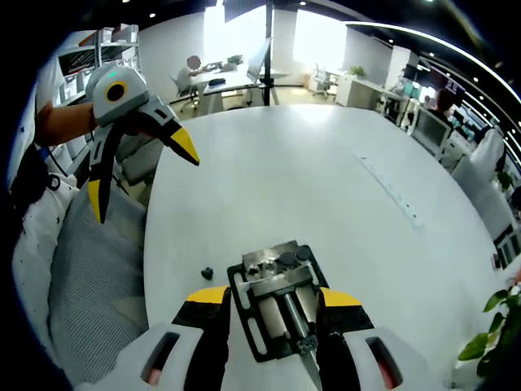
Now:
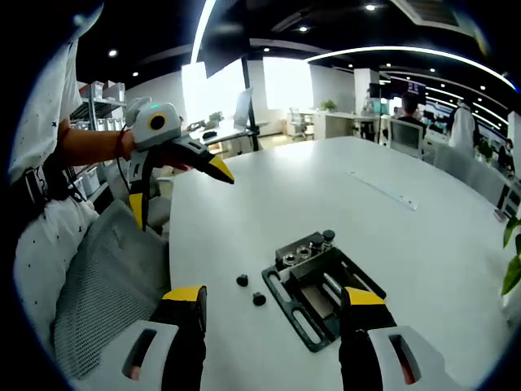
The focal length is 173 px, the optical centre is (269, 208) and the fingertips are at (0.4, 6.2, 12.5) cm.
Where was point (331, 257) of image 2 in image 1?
[299, 279]
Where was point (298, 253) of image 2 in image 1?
[263, 267]
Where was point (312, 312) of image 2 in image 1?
[263, 329]
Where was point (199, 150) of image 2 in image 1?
[165, 119]
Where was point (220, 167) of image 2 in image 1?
[183, 145]
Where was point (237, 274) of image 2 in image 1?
[202, 266]
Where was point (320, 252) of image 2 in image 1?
[289, 269]
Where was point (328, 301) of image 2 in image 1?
[283, 323]
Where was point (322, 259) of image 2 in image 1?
[288, 279]
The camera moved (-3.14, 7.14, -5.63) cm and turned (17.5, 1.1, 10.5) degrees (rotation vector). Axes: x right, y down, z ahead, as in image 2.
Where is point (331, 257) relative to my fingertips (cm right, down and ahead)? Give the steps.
Same point in image 1: (299, 279)
Lens distortion: small
Corrected for the turn = (299, 279) rotated by (-17.5, -1.1, -10.5) degrees = (321, 343)
Shift in y = 343 − 257 = 86 px
Pixels from centre = 343 − 208 = 135 px
Depth = (focal length × move down − pixels from centre × move ahead) / shift = (173 × 7.14 − 135 × (-5.63)) / 86 = (1235.22 − (-760.05)) / 86 = 1995.27 / 86 = 23.2 cm
Right of the camera ≈ 9.0 cm
Down from the camera ≈ 7.2 cm
Offset = (right, down, depth) − fingertips = (9.0, 7.2, 23.2) − (0.4, 6.2, 12.5) = (8.6, 1.0, 10.7) cm
Would closing now pinch that exact spot? no
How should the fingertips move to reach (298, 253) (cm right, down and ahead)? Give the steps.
Same point in image 1: (263, 267)
Lens distortion: small
Corrected for the turn = (263, 267) rotated by (-17.5, -1.1, -10.5) degrees = (277, 335)
Shift in y = 335 − 253 = 82 px
Pixels from centre = 335 − 208 = 127 px
Depth = (focal length × move down − pixels from centre × move ahead) / shift = (173 × 7.14 − 127 × (-5.63)) / 82 = (1235.22 − (-715.01)) / 82 = 1950.23 / 82 = 23.8 cm
Right of the camera ≈ 4.1 cm
Down from the camera ≈ 6.5 cm
Offset = (right, down, depth) − fingertips = (4.1, 6.5, 23.8) − (0.4, 6.2, 12.5) = (3.7, 0.3, 11.3) cm
Would closing now pinch that exact spot? no
